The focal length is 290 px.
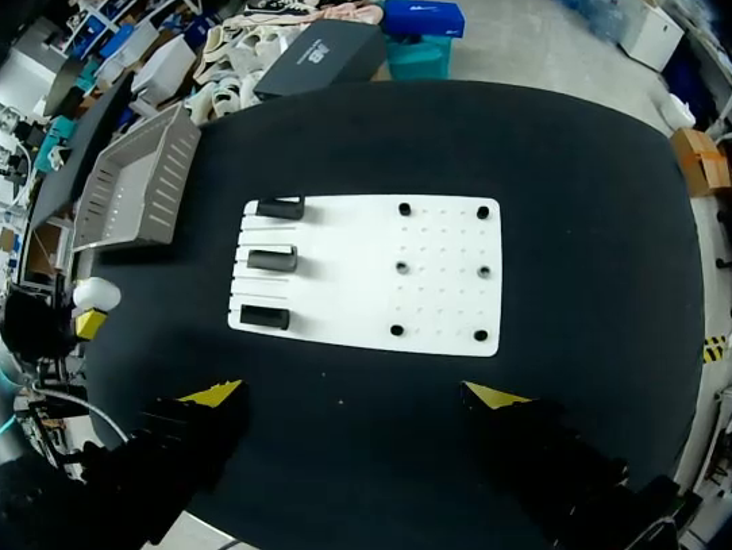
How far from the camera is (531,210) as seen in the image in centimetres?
26.7

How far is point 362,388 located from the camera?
0.275m

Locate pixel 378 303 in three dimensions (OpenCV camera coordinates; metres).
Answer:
(0.013, 0.028, 0.278)

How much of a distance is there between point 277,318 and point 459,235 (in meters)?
0.200

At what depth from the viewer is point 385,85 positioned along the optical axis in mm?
336

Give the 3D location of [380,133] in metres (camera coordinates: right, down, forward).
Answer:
(0.019, -0.175, 0.321)

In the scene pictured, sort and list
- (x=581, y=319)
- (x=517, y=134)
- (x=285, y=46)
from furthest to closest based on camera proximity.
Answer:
(x=285, y=46) → (x=517, y=134) → (x=581, y=319)

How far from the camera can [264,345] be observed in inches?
12.03

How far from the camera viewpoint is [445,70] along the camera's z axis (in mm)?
953

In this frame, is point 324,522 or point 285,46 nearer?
point 324,522

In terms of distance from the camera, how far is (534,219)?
0.265m

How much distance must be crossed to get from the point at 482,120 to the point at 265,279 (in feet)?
1.071

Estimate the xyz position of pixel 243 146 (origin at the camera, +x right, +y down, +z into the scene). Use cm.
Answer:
(-18.2, -19.5, 37.0)

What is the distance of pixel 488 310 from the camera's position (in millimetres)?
255

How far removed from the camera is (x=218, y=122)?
0.400m

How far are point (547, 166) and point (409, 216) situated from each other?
18.4 centimetres

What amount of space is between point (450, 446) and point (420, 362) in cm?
9.8

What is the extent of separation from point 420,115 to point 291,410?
38.6cm

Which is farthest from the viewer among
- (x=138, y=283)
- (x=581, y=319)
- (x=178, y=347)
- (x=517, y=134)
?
(x=138, y=283)

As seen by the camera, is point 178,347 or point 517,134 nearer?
point 517,134

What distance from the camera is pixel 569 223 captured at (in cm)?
25.5

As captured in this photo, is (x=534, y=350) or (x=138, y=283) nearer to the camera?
(x=534, y=350)

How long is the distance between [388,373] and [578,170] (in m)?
0.329
